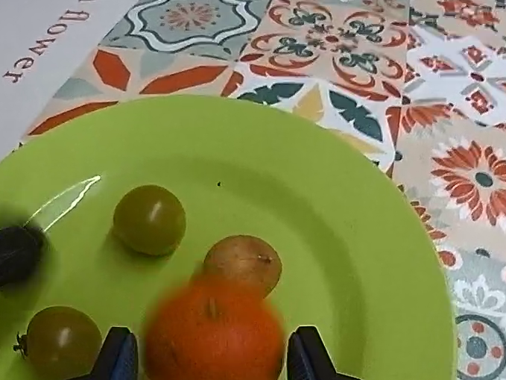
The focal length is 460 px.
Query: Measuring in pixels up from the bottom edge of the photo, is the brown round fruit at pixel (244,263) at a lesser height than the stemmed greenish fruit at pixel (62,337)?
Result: no
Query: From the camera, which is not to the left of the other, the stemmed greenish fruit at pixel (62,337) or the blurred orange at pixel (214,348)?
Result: the blurred orange
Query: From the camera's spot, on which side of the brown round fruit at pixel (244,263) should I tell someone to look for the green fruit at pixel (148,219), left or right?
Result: left
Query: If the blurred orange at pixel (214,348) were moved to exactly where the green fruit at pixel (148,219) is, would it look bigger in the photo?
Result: no
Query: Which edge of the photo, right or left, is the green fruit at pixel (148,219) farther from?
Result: right
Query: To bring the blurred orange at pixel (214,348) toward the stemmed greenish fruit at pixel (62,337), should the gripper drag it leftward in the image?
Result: yes
